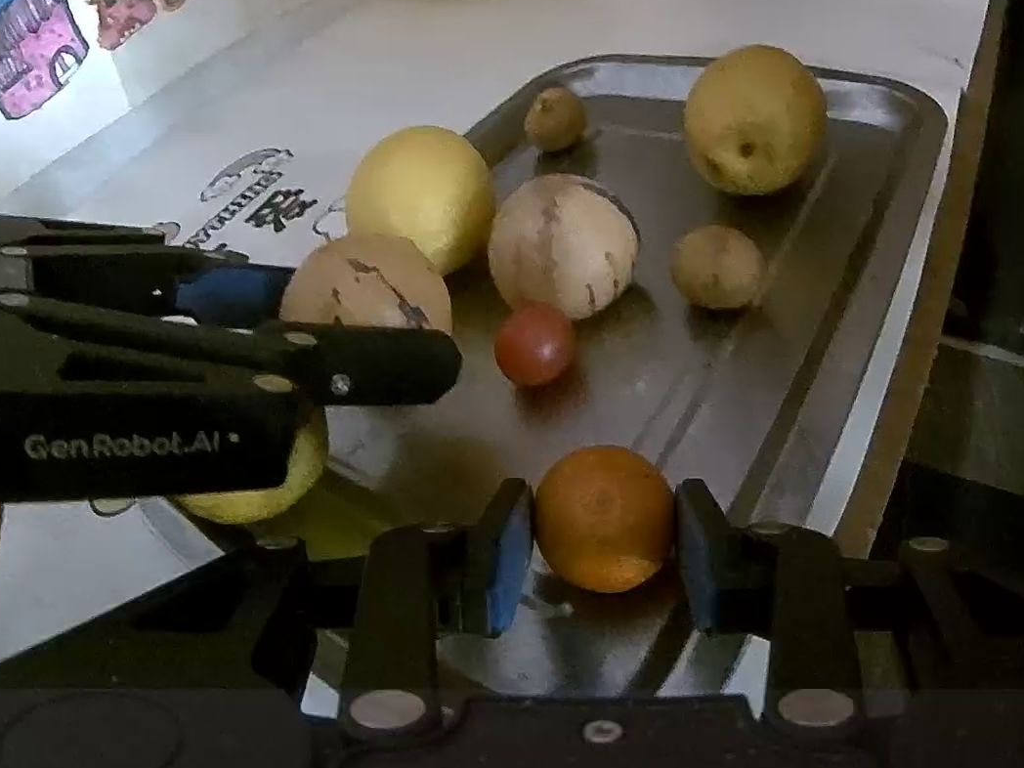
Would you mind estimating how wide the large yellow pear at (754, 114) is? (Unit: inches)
2.0 in

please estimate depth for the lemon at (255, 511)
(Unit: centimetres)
17.6 cm

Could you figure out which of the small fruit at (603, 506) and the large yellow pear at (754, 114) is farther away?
the large yellow pear

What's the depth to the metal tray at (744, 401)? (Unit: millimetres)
204 mm

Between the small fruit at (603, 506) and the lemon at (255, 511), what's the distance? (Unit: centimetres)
10.3 cm

